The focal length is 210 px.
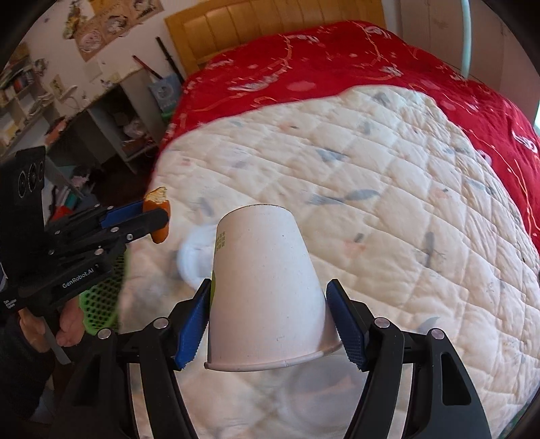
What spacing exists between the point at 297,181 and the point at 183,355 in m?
0.267

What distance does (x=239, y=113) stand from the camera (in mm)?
471

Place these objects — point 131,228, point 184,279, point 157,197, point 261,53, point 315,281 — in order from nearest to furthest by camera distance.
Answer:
1. point 315,281
2. point 131,228
3. point 157,197
4. point 184,279
5. point 261,53

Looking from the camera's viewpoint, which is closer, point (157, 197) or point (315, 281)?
point (315, 281)

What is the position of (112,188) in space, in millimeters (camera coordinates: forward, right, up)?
(1471, -1430, 377)

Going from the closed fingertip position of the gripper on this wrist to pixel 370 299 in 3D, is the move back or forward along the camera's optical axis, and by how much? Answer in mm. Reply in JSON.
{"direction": "forward", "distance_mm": 57}

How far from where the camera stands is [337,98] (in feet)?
1.309

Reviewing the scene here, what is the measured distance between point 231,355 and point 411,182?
12.32 inches

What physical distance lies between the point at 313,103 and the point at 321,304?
17.74 inches

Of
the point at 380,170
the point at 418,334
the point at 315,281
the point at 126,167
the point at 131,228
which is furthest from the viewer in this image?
the point at 126,167

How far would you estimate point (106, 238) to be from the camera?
0.109m

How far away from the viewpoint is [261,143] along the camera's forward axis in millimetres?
355

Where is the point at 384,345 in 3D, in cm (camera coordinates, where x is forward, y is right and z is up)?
(5.9, 4.2, -4.2)

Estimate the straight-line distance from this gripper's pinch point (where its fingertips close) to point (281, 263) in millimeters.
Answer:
39

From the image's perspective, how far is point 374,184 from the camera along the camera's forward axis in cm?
26.0

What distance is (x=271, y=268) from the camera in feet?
0.307

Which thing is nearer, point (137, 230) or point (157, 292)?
point (137, 230)

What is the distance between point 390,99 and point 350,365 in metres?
0.541

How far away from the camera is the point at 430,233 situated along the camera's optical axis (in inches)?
8.01

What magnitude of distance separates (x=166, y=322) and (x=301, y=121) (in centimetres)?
40.6

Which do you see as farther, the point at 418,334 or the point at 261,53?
the point at 261,53

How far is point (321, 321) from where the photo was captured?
3.34 inches

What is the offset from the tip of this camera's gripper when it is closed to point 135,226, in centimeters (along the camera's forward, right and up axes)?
(0.6, -10.4, 3.9)

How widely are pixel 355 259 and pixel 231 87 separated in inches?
27.88

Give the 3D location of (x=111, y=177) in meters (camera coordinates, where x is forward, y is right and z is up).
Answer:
(1.594, -1.585, 0.530)

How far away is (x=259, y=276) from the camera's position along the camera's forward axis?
0.091 meters

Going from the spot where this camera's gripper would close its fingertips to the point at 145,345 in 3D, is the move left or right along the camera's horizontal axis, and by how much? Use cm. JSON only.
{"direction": "left", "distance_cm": 4.7}
